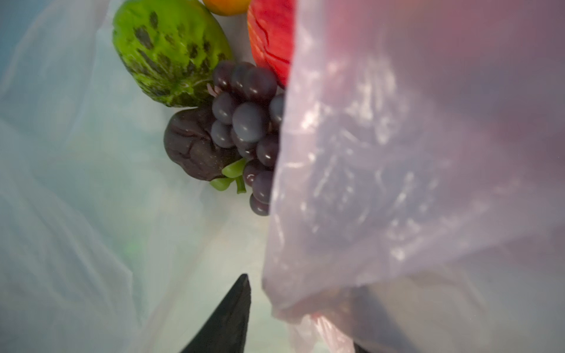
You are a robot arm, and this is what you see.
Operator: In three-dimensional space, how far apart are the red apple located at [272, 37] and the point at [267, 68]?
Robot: About 1.6 centimetres.
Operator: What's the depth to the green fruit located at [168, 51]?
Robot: About 11.9 centimetres.
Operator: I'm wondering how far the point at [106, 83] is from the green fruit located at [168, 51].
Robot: About 19.4 centimetres.
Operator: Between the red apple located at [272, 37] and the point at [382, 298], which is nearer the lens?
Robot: The red apple located at [272, 37].
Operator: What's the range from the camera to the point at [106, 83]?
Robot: About 23.5 centimetres.
